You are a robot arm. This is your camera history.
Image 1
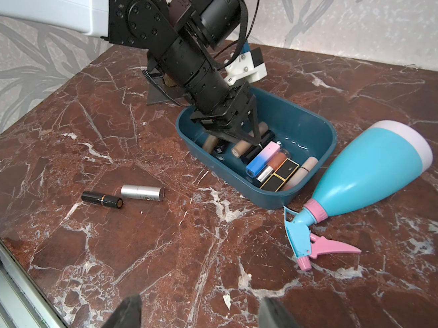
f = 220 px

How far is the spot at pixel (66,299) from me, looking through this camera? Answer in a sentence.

From the lens, the spot at pixel (66,299) is about 30.4 cm away.

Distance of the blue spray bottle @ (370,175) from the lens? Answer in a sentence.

From the look of it, the blue spray bottle @ (370,175) is 30.1 cm from the camera.

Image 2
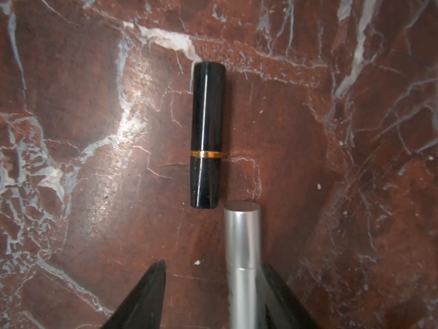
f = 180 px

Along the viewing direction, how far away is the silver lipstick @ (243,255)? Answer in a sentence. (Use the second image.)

The z-distance from the camera to the silver lipstick @ (243,255) is 11.0 cm.

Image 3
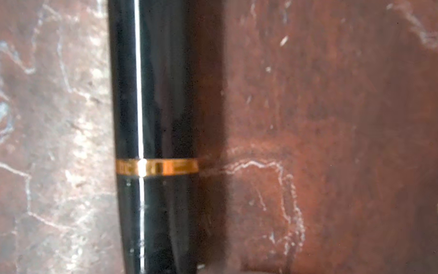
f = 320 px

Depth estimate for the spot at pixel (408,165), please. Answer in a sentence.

The spot at pixel (408,165) is at a depth of 8.7 cm.

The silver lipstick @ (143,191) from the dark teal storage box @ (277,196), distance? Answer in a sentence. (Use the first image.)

The distance from the silver lipstick @ (143,191) to the dark teal storage box @ (277,196) is 22.4 cm.

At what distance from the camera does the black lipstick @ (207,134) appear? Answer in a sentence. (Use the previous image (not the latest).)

Seen from the camera, the black lipstick @ (207,134) lies at a depth of 10.6 cm.

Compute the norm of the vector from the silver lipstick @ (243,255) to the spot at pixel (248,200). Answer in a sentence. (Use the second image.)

A straight line from the silver lipstick @ (243,255) to the spot at pixel (248,200) would be 3.4 cm long.

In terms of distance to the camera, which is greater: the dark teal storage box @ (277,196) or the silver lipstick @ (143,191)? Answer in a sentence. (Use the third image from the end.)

Given the dark teal storage box @ (277,196) and the silver lipstick @ (143,191), the farther one from the lens is the silver lipstick.

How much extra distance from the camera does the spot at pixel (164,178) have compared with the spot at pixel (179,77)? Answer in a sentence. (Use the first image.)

The difference in camera distance, the spot at pixel (164,178) minus the spot at pixel (179,77), is 10.3 cm.

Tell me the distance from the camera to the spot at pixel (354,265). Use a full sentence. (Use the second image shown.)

The camera's distance to the spot at pixel (354,265) comes out to 13.6 cm.

